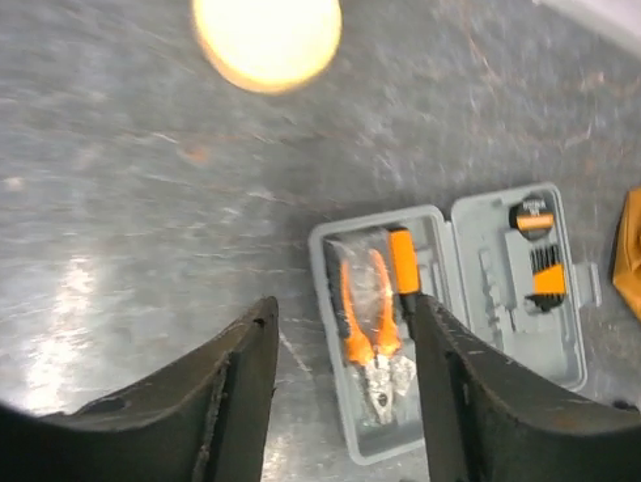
How far from the camera would you say the spot at x=360, y=389 is? Measure in inches. Reply in plain English.
Answer:
In this image, the depth of the spot at x=360, y=389 is roughly 16.6 inches.
How far does the camera sit from the screwdriver @ x=403, y=265? Measure in inches. Reply in plain English.
Answer:
Judging by eye, the screwdriver @ x=403, y=265 is 16.9 inches from the camera.
please estimate depth for the spot at x=356, y=210
Measure in inches. Reply in plain English.
Answer:
Relative to the camera, the spot at x=356, y=210 sits at a depth of 17.4 inches.
closest to cam between the spot at x=471, y=435 and the spot at x=267, y=371? Reply in plain English.
Answer:
Comparing how far the spot at x=471, y=435 and the spot at x=267, y=371 are from the camera, the nearer is the spot at x=471, y=435.
